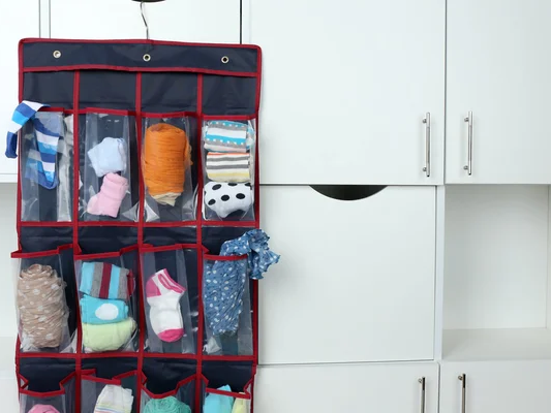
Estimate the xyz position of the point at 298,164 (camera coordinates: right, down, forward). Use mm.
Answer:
(68, -125, 1514)

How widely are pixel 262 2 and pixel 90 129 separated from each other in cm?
62

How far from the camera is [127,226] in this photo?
1492 millimetres

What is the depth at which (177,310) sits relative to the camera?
1.47m

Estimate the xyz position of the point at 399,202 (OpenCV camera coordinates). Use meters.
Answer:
(0.38, -0.01, 1.55)

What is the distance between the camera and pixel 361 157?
1.53 metres

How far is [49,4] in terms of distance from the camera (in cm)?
146

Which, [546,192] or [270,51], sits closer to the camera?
[270,51]

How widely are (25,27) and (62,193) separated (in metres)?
0.48

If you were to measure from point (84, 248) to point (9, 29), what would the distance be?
66 centimetres

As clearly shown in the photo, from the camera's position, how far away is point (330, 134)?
59.8 inches

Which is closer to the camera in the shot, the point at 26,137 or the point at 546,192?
the point at 26,137

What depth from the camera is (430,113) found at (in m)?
1.55

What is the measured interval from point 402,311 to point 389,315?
0.15ft

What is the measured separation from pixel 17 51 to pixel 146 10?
1.27 feet

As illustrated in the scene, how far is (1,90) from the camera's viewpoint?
1.47 m

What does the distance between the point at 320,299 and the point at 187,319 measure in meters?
0.40

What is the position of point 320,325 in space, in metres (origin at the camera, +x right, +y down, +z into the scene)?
(0.14, 0.36, 1.54)

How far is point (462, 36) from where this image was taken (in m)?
1.55

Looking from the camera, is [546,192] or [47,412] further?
[546,192]

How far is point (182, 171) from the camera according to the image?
143 centimetres
